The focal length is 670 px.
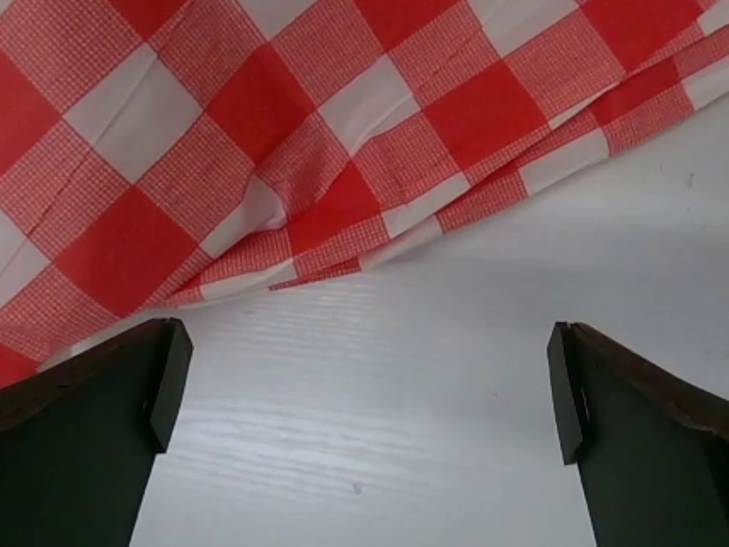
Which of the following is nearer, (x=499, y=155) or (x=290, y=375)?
(x=499, y=155)

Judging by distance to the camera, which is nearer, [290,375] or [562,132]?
[562,132]

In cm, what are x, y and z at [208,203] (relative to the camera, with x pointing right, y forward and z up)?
(-4.9, 21.4, 2.2)

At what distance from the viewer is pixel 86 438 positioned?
4.36 inches

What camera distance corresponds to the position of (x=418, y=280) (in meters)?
0.26

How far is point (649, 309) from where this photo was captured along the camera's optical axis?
0.798ft

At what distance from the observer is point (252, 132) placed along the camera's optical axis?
22.0 centimetres

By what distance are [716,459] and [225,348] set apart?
0.751ft

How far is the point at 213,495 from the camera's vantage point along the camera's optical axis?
11.74 inches

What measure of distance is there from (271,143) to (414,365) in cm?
10.3

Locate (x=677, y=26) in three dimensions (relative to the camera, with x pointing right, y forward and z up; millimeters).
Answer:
(107, 221, 85)

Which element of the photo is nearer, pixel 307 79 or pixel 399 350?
pixel 307 79

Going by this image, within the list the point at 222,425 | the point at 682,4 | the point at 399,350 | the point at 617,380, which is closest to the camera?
the point at 617,380

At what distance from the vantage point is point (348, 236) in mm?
226

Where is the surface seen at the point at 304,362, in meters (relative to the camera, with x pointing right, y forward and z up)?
(-0.024, 0.276, -0.036)

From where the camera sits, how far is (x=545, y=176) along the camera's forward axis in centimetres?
23.9

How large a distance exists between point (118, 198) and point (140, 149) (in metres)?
0.02

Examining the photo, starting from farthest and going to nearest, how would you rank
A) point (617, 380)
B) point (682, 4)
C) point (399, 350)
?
point (399, 350)
point (682, 4)
point (617, 380)

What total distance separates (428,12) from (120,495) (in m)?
0.18

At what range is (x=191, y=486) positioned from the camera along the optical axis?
300 millimetres

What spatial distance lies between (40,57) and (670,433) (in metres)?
0.18

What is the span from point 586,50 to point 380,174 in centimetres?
8.4

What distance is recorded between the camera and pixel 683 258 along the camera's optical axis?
0.24m
